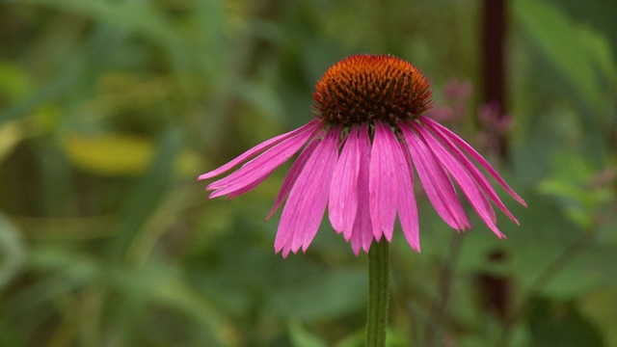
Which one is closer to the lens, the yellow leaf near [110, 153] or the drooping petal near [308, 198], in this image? The drooping petal.
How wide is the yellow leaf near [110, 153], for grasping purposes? 0.9 inches.
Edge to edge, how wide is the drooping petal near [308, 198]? 0.4 inches.
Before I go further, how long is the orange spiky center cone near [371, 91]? 1.3 inches.
